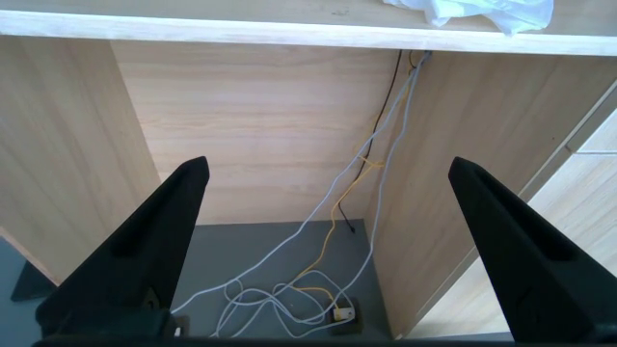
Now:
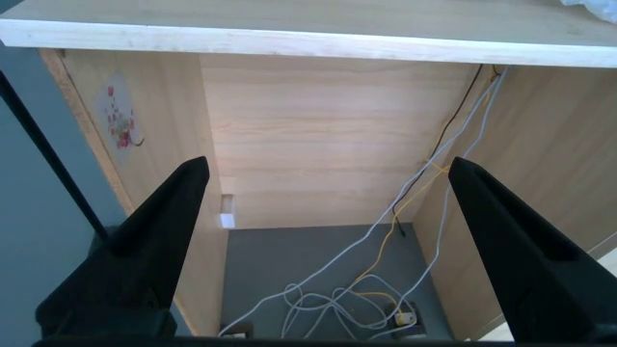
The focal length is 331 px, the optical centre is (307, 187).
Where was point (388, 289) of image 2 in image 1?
[329, 285]
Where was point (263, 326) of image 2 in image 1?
[198, 320]
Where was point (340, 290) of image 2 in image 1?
[281, 286]
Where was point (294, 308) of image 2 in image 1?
[232, 303]
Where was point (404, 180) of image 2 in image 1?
[347, 176]
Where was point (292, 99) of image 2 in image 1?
[216, 93]
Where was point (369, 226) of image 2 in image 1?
[320, 222]
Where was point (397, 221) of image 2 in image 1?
[344, 217]
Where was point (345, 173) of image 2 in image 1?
[285, 168]
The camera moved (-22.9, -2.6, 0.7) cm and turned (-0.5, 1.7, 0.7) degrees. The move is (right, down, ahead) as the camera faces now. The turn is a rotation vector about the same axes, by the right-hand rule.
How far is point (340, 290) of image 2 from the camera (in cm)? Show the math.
Same point in image 1: (281, 286)
Lens distortion: small
Corrected for the turn = (281, 286) rotated by (0.5, -1.7, -0.7) degrees = (272, 283)
Disparity in x = 272 - 340 = -68 px
Pixels from centre = 272 - 307 = -35 px
Depth = (focal length · move right - pixels from centre · move ahead) / disparity = (331 · (-22.9) - (-35) · 0.7) / (-68) = (-7579.9 - (-24.5)) / (-68) = -7555.4 / (-68) = 111.1 cm
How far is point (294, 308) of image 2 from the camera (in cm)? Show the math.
Same point in image 1: (232, 303)
Lens distortion: small
Corrected for the turn = (232, 303) rotated by (0.5, -1.7, -0.7) degrees = (223, 302)
Disparity in x = 223 - 294 = -71 px
Pixels from centre = 223 - 307 = -84 px
Depth = (focal length · move right - pixels from centre · move ahead) / disparity = (331 · (-22.9) - (-84) · 0.7) / (-71) = (-7579.9 - (-58.8)) / (-71) = -7521.1 / (-71) = 105.9 cm
